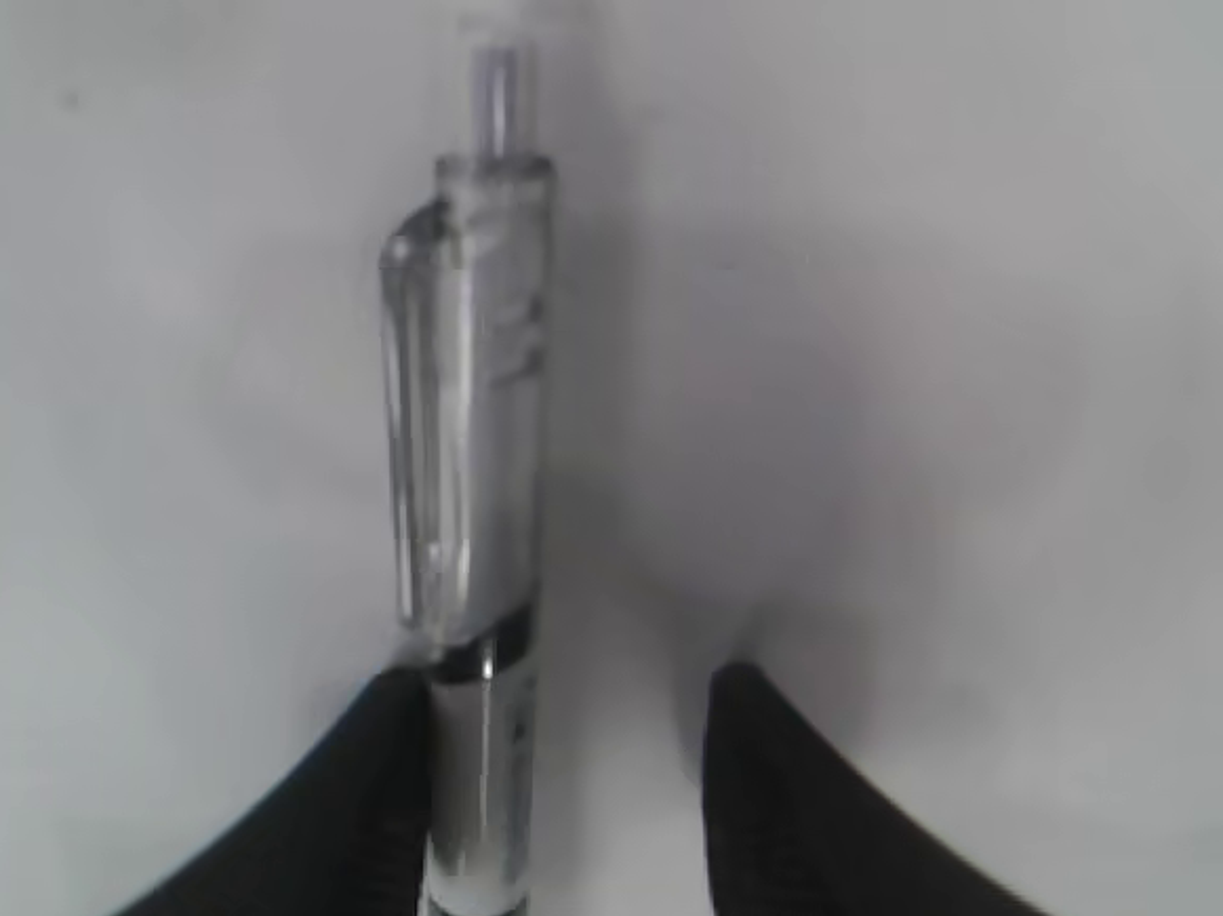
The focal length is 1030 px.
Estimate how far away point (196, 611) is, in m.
0.115
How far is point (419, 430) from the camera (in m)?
0.098
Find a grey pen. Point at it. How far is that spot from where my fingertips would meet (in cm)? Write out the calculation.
Where the fingertips would meet: at (570, 744), depth ≈ 12.0 cm
Grey pen: at (468, 262), depth ≈ 9.2 cm
Ahead = object depth - fingertip depth = 9.2 - 12.0 = -2.8 cm
Right of the fingertips ≈ -1.0 cm
Down from the fingertips ≈ -5.0 cm
Distance = √(ahead² + right² + down²) = √((-2.8)² + (-1.0)² + (-5.0)²) = 5.8 cm
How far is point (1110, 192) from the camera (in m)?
0.096
